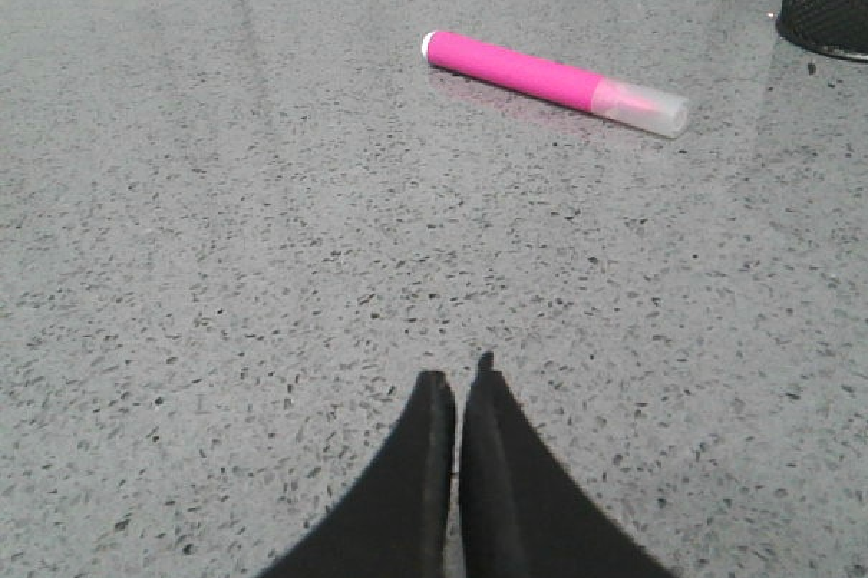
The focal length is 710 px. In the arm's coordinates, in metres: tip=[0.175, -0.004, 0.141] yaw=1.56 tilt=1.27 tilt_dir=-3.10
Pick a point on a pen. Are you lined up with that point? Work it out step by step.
Pen: pixel (553, 81)
Where the gripper would land, going straight down: (482, 549)
Error right in the image ≈ 0.034 m
Error up in the image ≈ 0.192 m
Image right, in the arm's axes = (cos(yaw), sin(yaw)) = (cos(1.56), sin(1.56)) = (0.011, 1.000)
Image up, in the arm's axes = (-sin(yaw), cos(yaw)) = (-1.000, 0.011)
Move = error right * image right + error up * image up = 0.034 * (0.011, 1.000) + 0.192 * (-1.000, 0.011) = (-0.192, 0.036) m
Goal = tip + move = (0.175, -0.004) + (-0.192, 0.036) = (-0.017, 0.032) m
Distance to move = sqrt((-0.192)^2 + 0.036^2) = 0.195 m
Lined up (within 0.02 m)? 0.195 >= 0.02, so no
